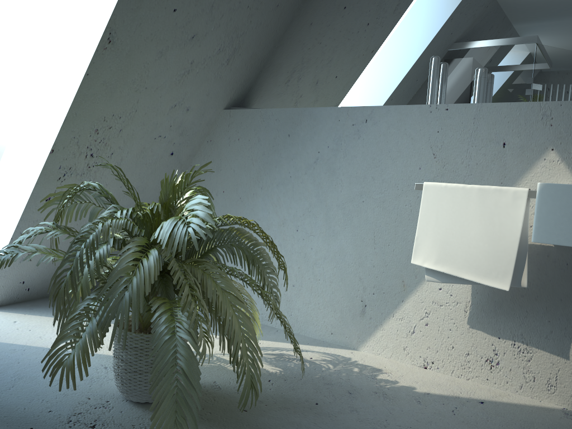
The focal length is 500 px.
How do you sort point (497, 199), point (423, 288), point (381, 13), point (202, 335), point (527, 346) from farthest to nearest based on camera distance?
1. point (381, 13)
2. point (423, 288)
3. point (527, 346)
4. point (497, 199)
5. point (202, 335)

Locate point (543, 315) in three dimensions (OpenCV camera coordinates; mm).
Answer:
(1058, 414, 2034)

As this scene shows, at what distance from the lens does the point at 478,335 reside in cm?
218

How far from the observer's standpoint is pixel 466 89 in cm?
229

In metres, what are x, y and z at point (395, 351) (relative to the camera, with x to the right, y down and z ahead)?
(0.53, 0.66, 2.40)

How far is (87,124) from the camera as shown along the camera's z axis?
7.81 feet

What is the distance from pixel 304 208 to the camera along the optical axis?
2664 millimetres

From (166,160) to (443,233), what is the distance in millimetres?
1682

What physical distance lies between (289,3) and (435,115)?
1.06 m

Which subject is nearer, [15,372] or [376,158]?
[15,372]

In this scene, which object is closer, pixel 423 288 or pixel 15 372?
pixel 15 372

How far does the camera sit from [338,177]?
2.54m

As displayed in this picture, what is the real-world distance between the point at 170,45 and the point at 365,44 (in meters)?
0.98

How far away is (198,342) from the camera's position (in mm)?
1399

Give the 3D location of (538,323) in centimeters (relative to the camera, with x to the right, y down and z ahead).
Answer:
(104, 45, 205)

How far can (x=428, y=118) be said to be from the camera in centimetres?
227

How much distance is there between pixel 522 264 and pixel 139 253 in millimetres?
1423

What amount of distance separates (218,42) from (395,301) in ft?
5.21

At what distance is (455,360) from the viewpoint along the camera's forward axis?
2.24 meters

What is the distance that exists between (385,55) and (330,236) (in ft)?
3.16

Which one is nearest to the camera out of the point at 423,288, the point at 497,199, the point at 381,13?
the point at 497,199

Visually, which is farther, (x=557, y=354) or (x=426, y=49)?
(x=426, y=49)

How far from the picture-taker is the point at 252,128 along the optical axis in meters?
2.85
